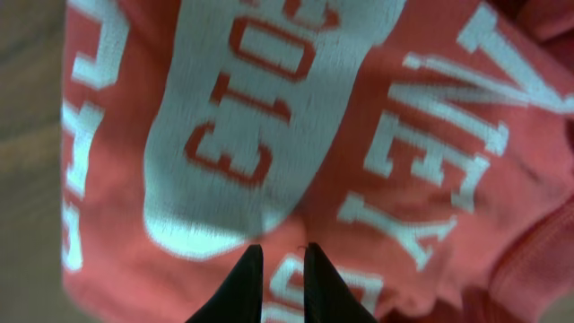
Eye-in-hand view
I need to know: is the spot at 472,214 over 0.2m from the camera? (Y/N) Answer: N
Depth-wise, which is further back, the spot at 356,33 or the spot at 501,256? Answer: the spot at 501,256
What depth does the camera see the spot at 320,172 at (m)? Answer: 0.103m
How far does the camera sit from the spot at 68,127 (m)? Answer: 0.098m
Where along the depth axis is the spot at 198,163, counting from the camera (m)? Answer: 0.097m
